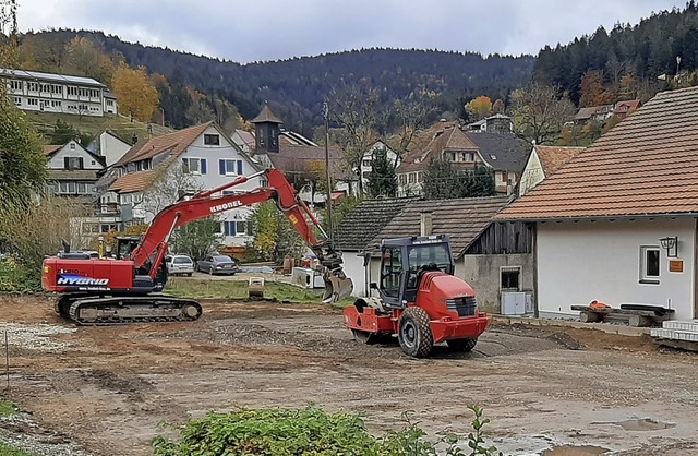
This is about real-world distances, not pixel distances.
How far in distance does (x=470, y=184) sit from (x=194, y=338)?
37339 millimetres

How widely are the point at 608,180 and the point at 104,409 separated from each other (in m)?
14.2

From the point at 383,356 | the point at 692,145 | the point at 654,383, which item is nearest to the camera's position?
the point at 654,383

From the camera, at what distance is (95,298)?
2109 centimetres

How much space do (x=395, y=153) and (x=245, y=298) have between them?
4306cm

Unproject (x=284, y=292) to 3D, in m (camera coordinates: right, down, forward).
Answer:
(-2.66, 2.66, 31.69)

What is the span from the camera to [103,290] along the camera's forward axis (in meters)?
21.2

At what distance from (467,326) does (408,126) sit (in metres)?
54.7

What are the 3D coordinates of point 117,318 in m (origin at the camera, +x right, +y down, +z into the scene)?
(-6.38, 2.48, 21.31)

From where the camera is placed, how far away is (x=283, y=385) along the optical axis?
41.3ft

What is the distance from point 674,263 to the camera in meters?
17.6

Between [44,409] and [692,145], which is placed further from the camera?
[692,145]

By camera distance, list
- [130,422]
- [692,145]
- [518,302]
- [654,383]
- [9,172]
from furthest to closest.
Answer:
[9,172], [518,302], [692,145], [654,383], [130,422]

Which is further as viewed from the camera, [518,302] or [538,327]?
[518,302]

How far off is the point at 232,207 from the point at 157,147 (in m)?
43.1

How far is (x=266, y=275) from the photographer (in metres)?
43.7

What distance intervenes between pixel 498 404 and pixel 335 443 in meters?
6.57

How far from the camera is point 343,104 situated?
61375 millimetres

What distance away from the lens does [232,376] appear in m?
13.4

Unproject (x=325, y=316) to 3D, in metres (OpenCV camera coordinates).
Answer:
(-0.71, 2.69, 23.42)

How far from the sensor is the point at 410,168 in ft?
258

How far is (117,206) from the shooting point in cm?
5962

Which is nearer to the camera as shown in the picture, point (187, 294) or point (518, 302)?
point (518, 302)
